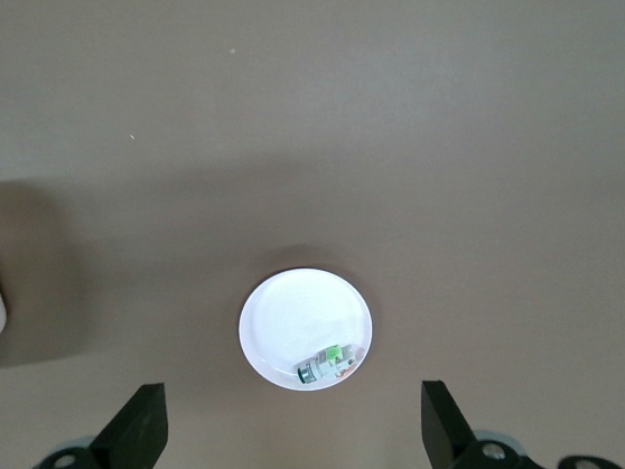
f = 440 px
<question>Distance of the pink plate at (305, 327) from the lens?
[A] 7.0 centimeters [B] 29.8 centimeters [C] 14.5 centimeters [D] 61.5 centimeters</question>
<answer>[D] 61.5 centimeters</answer>
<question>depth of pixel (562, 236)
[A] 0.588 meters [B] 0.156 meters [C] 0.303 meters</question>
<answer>[A] 0.588 meters</answer>
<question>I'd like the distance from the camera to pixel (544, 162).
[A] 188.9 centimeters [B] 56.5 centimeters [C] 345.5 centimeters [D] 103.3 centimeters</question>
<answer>[B] 56.5 centimeters</answer>
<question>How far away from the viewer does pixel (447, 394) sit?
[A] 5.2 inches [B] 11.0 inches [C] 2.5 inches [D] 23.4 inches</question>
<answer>[A] 5.2 inches</answer>
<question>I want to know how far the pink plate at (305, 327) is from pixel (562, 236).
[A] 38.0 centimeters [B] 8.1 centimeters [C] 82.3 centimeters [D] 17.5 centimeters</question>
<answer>[A] 38.0 centimeters</answer>
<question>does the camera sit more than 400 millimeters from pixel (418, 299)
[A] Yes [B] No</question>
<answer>[A] Yes</answer>
